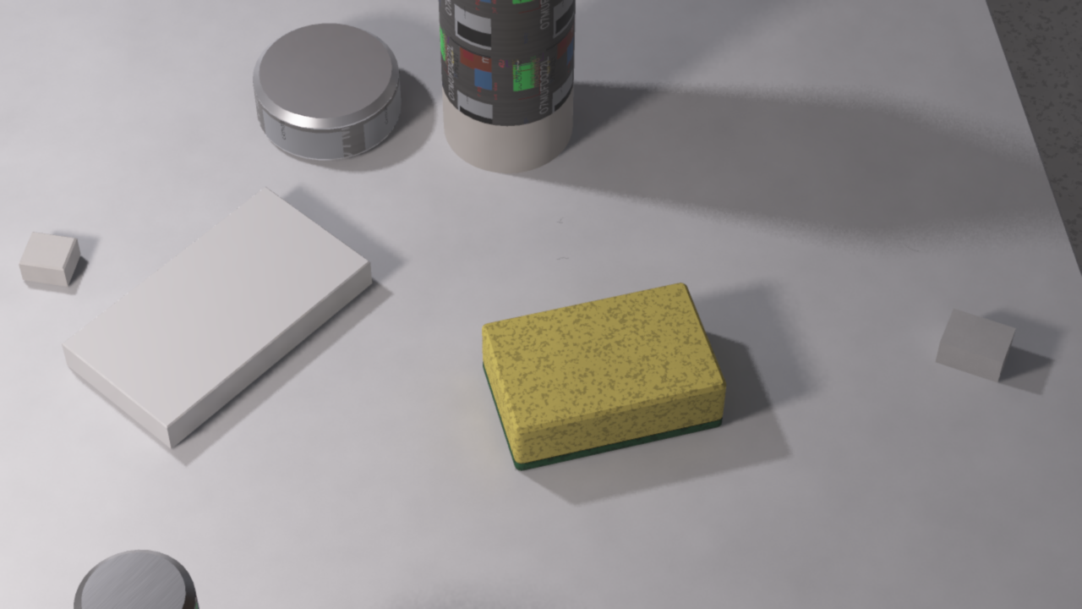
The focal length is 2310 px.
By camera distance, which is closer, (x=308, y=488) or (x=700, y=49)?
(x=308, y=488)

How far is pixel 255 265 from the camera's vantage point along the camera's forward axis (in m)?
1.265

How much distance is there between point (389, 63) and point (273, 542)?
0.312 meters

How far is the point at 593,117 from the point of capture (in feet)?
4.470

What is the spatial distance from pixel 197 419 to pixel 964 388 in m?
0.410

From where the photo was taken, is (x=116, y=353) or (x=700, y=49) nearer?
(x=116, y=353)

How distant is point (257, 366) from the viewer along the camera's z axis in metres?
1.234

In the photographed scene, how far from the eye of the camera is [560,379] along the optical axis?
1.196m

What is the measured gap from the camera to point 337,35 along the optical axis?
1355 mm

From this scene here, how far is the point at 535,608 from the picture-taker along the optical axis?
1153mm

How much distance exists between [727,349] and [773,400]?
0.041 meters

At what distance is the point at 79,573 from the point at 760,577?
0.344m

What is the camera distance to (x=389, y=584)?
116.1 centimetres

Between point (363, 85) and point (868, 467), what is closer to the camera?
point (868, 467)

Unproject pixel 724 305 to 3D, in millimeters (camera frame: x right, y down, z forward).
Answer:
(101, 1, 1274)

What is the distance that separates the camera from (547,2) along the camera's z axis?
48.73 inches

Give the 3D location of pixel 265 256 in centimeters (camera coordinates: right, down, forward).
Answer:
(-15.2, -2.6, 126.8)
